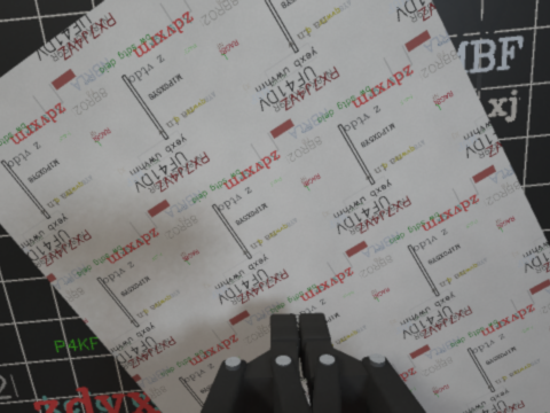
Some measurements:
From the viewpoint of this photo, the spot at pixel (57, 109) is one hundred seventy millimetres away.
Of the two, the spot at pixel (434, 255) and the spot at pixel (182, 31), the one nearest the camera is the spot at pixel (182, 31).
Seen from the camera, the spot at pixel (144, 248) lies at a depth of one hundred eighty-eight millimetres.
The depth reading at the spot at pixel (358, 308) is one hundred ninety-nine millimetres.
